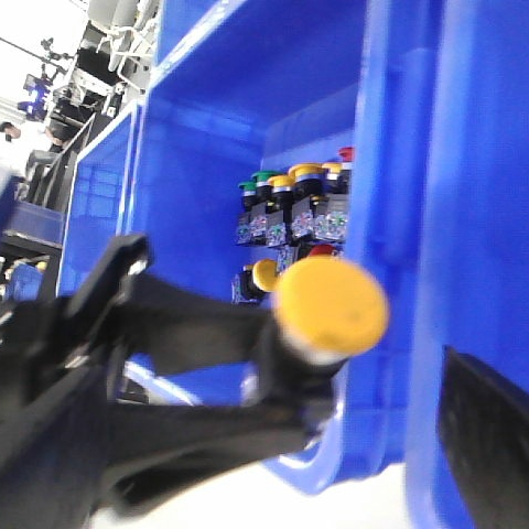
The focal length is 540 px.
What's the remaining forward stroke to the yellow-capped push button at (x=333, y=309)?
Around 5.6 centimetres
Sighting down the gripper, is the yellow-capped push button at (x=333, y=309) within 4 centimetres of that line? True or false?
True
